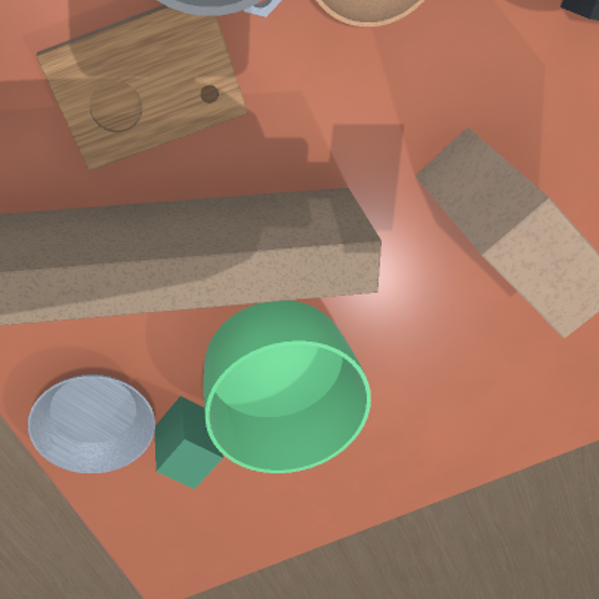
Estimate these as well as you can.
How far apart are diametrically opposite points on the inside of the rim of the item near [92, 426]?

75 mm.

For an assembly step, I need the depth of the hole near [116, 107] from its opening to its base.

4 mm.

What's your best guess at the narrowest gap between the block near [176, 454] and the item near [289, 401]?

6 mm.

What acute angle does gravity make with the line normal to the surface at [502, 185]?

90 degrees.

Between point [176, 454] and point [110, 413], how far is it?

56 mm.

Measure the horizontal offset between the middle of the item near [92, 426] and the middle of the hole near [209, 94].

217 mm.

